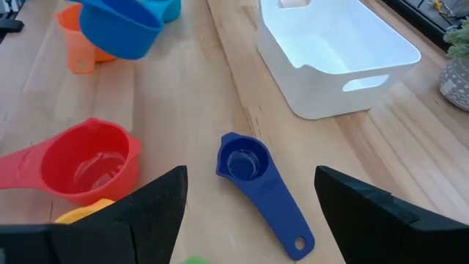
Prompt: If I crop the image to keep only what lies right of the gripper, will the red plastic cup at (x=83, y=163) still be in the crop?
Response: no

Prompt: Which side border of the image, left or right, has less space between it and the red plastic cup at (x=83, y=163)?
Response: left

